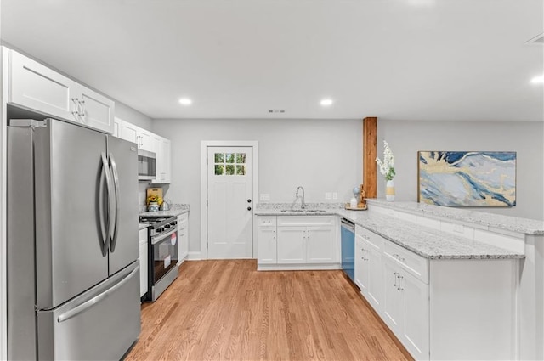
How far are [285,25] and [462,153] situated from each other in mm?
4529

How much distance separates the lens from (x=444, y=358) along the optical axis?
1.80 metres

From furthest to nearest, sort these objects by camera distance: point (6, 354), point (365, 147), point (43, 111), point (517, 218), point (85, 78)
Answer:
point (365, 147)
point (85, 78)
point (517, 218)
point (43, 111)
point (6, 354)

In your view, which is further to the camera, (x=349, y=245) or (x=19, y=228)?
(x=349, y=245)

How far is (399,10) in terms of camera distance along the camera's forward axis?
1.68m

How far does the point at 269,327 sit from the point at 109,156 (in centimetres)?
203

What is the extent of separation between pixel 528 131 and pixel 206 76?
585 cm

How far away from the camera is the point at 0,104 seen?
144 cm

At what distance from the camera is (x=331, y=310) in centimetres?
283

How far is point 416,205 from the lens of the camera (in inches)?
136

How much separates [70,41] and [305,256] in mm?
3653

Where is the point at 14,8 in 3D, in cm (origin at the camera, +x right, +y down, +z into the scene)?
(-161, -108, 166)

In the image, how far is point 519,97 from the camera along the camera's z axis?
3.50 m

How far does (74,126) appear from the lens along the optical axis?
1.65 metres

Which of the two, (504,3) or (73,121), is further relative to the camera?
(73,121)

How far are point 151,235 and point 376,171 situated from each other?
3.61 m

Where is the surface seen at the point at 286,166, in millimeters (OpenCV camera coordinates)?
(251, -258, 4734)

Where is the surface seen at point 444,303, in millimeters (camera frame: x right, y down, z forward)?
(1175, 837, 1801)

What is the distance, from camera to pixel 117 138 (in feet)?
6.72

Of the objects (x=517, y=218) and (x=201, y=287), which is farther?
(x=201, y=287)

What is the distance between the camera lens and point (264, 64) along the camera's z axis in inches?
97.3

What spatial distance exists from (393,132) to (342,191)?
4.71ft

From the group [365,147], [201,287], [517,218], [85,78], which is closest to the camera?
[517,218]
